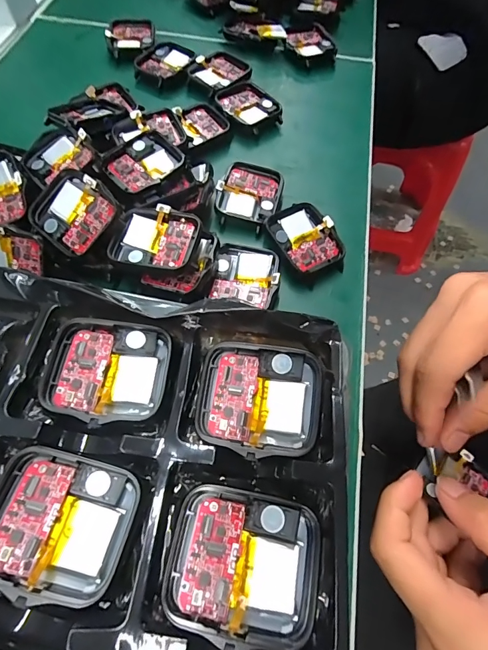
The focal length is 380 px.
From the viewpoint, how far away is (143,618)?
0.101m

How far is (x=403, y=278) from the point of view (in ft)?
3.559

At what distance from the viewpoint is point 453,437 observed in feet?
0.684

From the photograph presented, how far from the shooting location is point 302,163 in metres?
0.259

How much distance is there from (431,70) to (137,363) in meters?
0.682

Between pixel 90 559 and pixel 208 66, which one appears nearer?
pixel 90 559

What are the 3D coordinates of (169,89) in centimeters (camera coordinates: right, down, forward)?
(-5.6, -17.7, 28.4)

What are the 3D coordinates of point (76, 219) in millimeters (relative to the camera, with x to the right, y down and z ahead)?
(-86, -54, 193)

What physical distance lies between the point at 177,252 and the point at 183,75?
179mm

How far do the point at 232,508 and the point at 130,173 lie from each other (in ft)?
0.603

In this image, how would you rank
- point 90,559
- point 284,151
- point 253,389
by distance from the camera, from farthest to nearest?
point 284,151
point 253,389
point 90,559

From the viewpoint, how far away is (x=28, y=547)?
0.358 ft

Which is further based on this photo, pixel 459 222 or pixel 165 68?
pixel 459 222

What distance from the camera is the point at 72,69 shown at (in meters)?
0.319

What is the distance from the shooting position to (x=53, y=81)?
0.328 m

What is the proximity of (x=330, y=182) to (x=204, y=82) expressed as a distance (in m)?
0.125

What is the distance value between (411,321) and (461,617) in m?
0.933

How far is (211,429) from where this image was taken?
0.433ft

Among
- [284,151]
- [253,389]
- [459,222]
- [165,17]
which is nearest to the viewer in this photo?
[253,389]

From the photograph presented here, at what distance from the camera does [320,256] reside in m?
0.216

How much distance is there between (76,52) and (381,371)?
0.852 metres

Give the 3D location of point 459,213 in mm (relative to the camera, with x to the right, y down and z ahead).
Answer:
(678, -350, 1189)

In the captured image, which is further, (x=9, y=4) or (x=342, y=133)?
(x=9, y=4)
